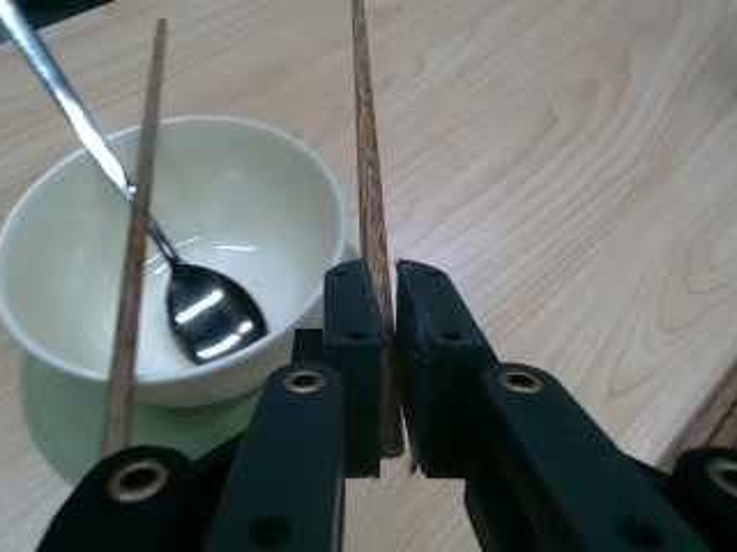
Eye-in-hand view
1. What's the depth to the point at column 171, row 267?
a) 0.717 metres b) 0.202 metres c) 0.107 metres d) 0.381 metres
b) 0.202 metres
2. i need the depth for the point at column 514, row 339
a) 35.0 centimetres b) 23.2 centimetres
b) 23.2 centimetres
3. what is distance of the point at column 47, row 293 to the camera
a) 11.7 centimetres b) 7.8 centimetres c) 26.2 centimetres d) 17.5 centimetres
d) 17.5 centimetres
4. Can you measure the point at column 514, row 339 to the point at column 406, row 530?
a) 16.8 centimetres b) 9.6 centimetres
b) 9.6 centimetres
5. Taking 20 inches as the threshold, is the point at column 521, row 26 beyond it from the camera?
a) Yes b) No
b) No
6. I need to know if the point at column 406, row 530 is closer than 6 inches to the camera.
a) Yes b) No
b) No
